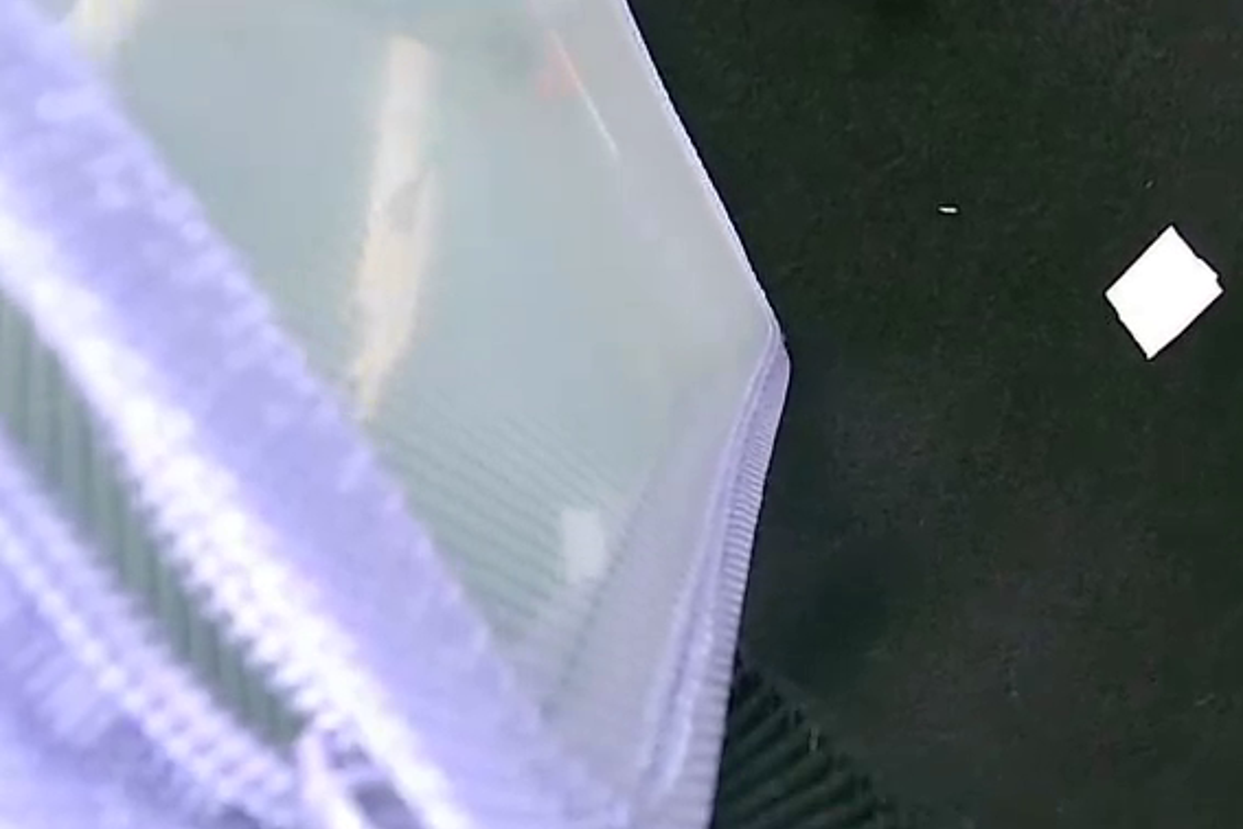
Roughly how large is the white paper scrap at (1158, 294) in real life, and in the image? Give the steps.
True span ≈ 2.5 cm
Edge pixels: (1124, 329), (1197, 256)
Span in the image = √((1197 - 1124)² + (329 - 256)²) = 103 px
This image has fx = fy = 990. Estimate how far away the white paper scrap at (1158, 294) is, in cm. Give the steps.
Depth = focal length · true span / span in the image = 990 · 2.5 / 103 = 24.0 cm
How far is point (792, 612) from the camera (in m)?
0.267
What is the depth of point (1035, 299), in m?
0.250
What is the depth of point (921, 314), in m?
0.249
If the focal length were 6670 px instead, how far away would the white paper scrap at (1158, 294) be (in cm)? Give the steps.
Depth = focal length · true span / span in the image = 6670 · 2.5 / 103 = 161.9 cm
